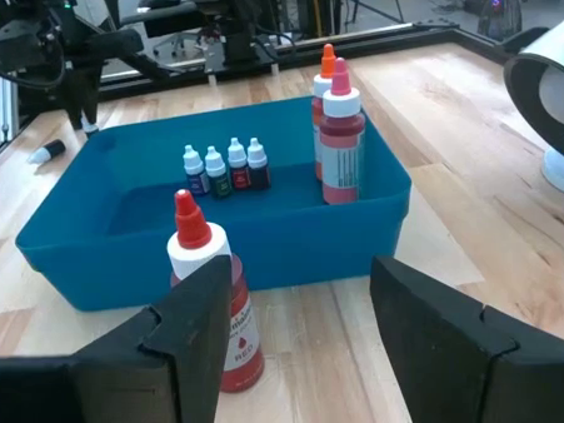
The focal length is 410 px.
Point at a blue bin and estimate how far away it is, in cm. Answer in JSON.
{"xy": [126, 184], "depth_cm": 42.0}
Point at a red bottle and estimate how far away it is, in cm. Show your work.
Position in the image: (343, 120)
Endpoints: (320, 130), (363, 130)
Size in the image = 363 - 320 = 43 px
Real size ≈ 3.2 cm
Depth = focal length * real size / size in the image = 410 * 3.2 / 43 = 30.5 cm
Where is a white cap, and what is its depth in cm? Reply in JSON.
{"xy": [256, 158], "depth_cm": 36.9}
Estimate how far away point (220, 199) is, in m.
0.387
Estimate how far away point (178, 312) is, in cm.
7.3
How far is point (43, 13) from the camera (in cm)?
42.2
